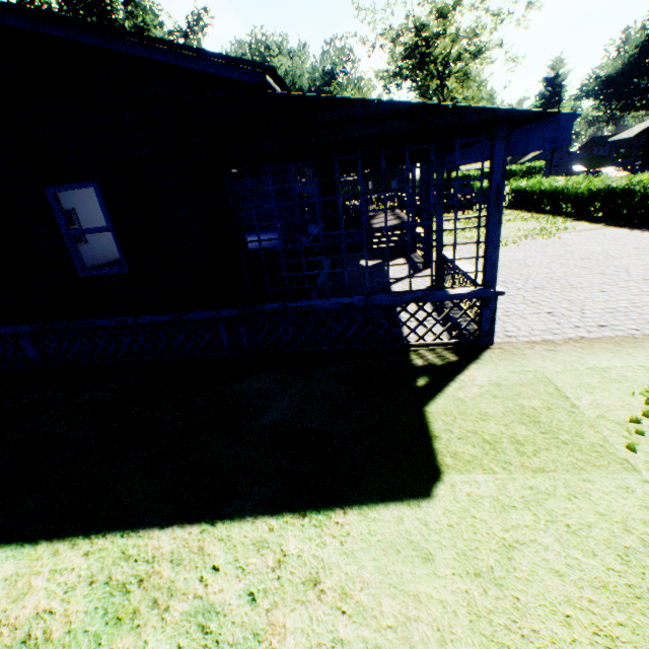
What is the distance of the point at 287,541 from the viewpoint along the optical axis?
3021 millimetres

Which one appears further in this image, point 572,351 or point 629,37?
point 629,37

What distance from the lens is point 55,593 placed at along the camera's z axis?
2.83 m

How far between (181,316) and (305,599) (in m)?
5.09

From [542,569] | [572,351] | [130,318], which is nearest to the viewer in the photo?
[542,569]

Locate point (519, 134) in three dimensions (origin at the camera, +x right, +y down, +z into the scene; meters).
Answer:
(3.12, -3.04, 5.19)

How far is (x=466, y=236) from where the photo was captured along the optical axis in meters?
16.2

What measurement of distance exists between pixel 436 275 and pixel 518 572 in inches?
163

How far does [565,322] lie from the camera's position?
21.0 feet

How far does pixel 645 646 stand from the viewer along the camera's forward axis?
6.89 feet

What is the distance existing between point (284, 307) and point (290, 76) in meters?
87.6

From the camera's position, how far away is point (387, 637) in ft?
7.54

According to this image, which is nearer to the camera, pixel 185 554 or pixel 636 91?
pixel 185 554

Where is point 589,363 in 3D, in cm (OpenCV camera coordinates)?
(413, 61, 505)

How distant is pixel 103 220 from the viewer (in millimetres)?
15602

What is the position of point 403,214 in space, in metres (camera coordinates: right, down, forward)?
(4.93, -6.90, 20.34)

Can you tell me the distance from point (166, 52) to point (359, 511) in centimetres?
604

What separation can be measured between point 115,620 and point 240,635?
1.07 meters

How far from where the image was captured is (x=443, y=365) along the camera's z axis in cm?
549

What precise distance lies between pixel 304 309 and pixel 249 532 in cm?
362

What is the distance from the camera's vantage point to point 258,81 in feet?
14.1

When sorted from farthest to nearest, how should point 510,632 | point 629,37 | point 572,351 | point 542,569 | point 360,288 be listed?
point 629,37 > point 360,288 > point 572,351 > point 542,569 > point 510,632
